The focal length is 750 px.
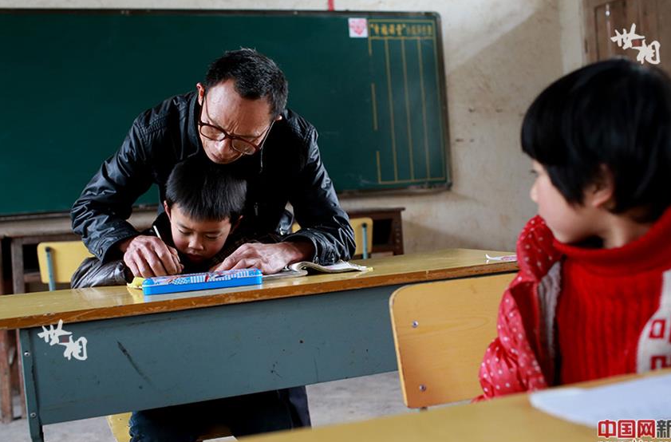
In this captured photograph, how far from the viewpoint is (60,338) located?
146 centimetres

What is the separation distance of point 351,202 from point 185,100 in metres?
2.31

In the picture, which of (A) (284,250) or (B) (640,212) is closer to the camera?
(B) (640,212)

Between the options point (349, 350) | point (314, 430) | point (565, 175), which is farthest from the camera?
point (349, 350)

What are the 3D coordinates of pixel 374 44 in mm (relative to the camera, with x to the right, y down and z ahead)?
(234, -1056, 4487)

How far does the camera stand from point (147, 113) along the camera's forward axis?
2183 mm

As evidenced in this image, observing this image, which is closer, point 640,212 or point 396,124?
point 640,212

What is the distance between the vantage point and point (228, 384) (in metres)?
1.58

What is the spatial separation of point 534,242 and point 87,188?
1.51 m

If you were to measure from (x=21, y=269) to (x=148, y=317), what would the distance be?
7.38 feet

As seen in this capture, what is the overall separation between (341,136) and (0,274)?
1.97 m

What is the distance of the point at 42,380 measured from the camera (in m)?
1.45

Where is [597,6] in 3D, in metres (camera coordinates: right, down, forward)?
(1.61, -1.32, 4.60)

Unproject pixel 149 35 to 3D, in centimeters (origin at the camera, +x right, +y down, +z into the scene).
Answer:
(-101, -101, 411)

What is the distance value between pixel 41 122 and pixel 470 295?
10.7ft

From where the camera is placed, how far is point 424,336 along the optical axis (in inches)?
48.2

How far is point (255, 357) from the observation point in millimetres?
1598

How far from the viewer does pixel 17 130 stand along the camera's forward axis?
3.91 metres

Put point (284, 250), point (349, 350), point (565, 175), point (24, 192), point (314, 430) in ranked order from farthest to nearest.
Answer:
point (24, 192) → point (284, 250) → point (349, 350) → point (565, 175) → point (314, 430)

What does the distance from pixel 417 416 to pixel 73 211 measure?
1.70 metres

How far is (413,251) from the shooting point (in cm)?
465

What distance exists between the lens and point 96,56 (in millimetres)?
4021

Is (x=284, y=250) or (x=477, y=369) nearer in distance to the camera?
(x=477, y=369)
